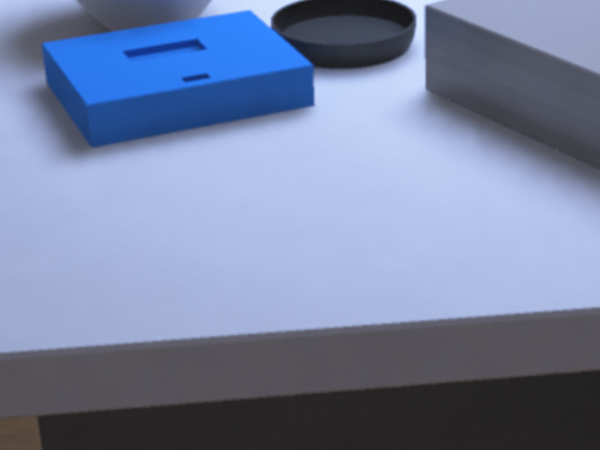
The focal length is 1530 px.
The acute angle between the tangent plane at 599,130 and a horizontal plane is 90°.
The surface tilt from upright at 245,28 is 90°.
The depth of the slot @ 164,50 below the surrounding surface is 0.4 cm.
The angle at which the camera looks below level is 28°.
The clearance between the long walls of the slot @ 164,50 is 1.7 cm.
